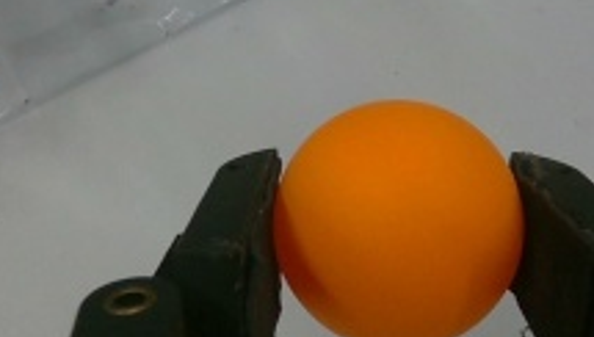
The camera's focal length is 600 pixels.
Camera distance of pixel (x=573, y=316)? 2.8 inches
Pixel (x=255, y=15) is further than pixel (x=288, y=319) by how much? 2.7 inches
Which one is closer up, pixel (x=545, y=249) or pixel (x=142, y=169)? Pixel (x=545, y=249)
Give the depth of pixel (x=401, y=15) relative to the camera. 10.6 inches
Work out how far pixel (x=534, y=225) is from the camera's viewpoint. 3.3 inches
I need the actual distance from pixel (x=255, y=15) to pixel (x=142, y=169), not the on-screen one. 3.5 inches
